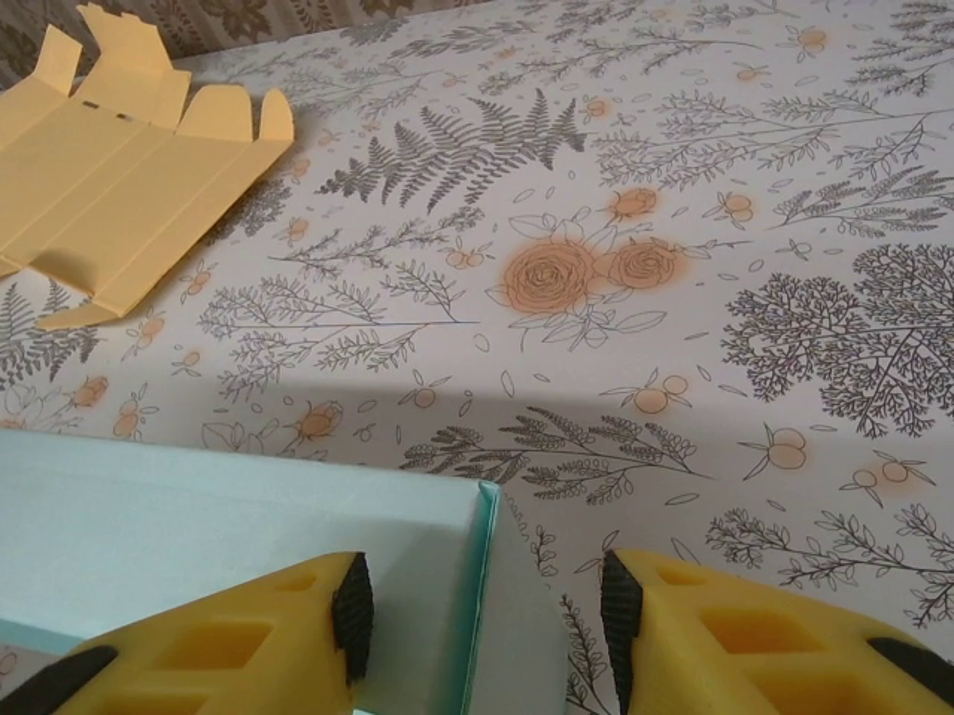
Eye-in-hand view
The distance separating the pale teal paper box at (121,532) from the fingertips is 0.075 m.
